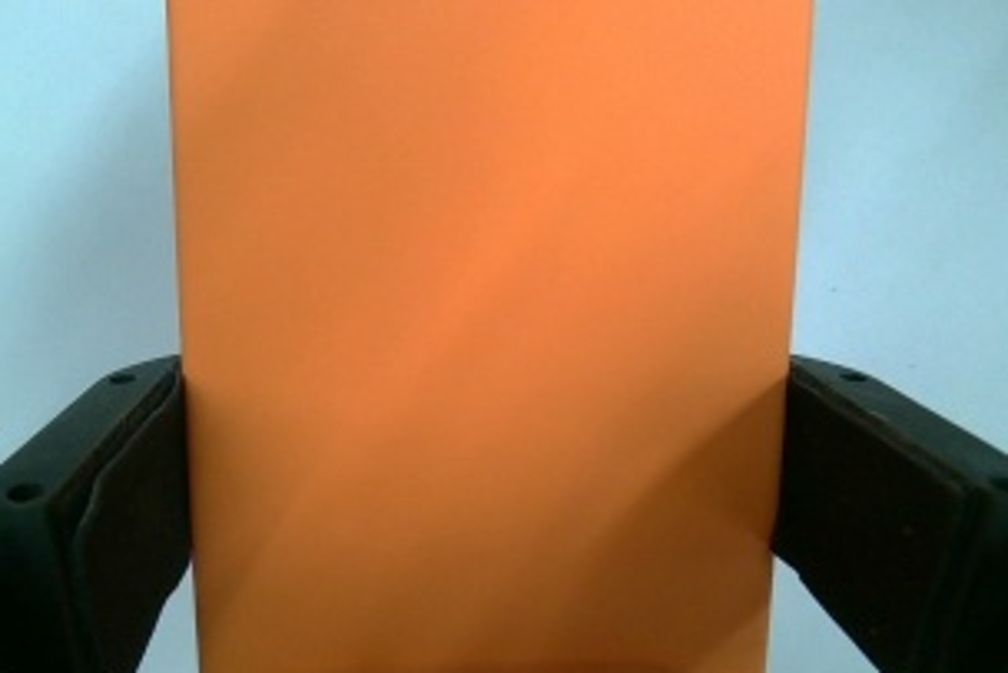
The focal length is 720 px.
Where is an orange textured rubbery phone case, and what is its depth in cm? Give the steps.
Pixel: (489, 174)
Edge pixels: (190, 397), (780, 397)
Apparent size = 780 - 190 = 590 px
True size ~ 6.7 cm
Distance from the camera = focal length * true size / apparent size = 720 * 6.7 / 590 = 8.2 cm
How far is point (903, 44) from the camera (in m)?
0.188
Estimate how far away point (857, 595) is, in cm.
7.4
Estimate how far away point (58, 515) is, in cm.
6.1
